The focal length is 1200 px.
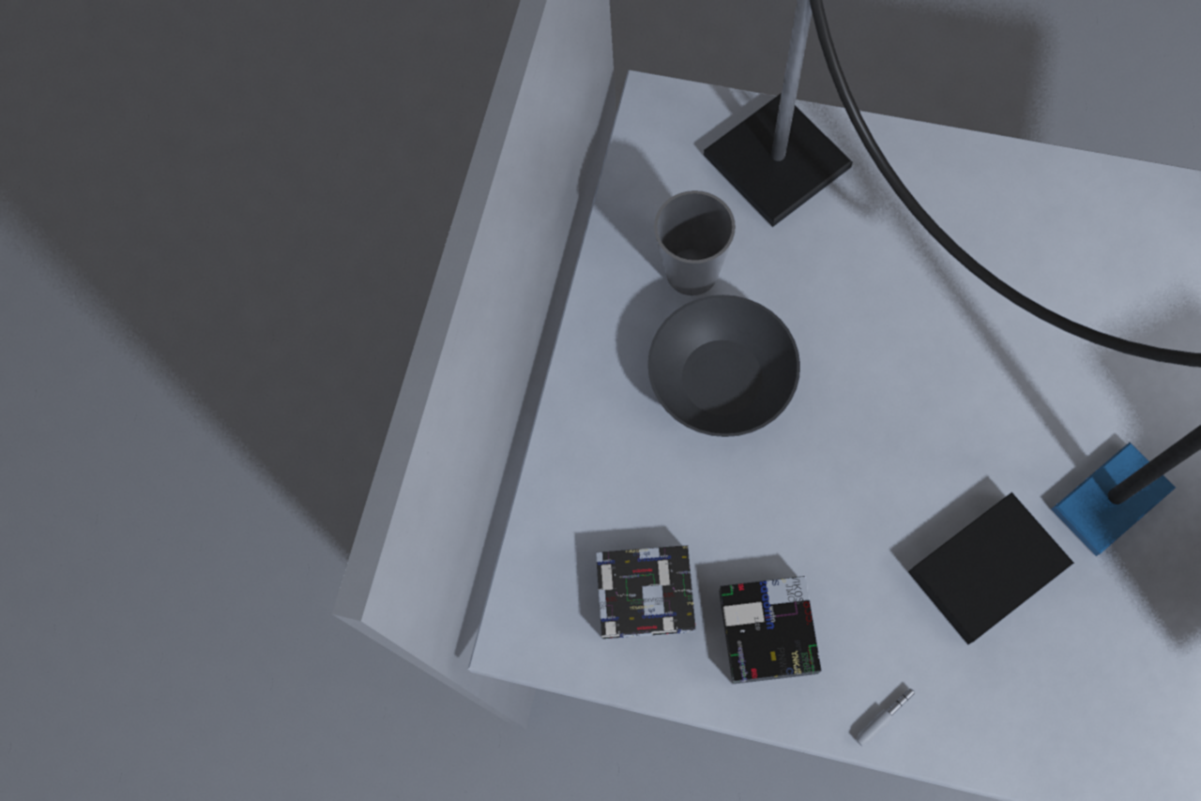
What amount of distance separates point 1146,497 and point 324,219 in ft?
4.57

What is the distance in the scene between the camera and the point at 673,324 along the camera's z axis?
1.14 meters

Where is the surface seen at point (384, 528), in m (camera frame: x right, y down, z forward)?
(-0.143, 0.085, 0.795)

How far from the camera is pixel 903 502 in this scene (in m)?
1.10

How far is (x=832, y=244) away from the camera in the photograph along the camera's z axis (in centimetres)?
119.3

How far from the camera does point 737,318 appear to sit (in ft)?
3.77

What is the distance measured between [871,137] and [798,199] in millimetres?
163

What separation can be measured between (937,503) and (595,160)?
0.51 metres

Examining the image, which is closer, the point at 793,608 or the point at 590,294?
the point at 793,608

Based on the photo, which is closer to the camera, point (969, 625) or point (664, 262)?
point (969, 625)

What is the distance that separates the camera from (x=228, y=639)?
1.79 metres

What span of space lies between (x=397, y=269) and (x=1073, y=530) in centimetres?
122.2

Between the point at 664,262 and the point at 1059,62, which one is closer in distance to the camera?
the point at 664,262

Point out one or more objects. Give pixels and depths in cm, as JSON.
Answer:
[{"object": "box", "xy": [769, 629], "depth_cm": 104.4}]

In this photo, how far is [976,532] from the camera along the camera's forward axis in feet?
3.50

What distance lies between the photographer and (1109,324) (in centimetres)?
115.2

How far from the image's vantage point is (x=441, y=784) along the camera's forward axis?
5.610 ft

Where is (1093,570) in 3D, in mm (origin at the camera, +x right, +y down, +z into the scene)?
(441, 152, 1076)
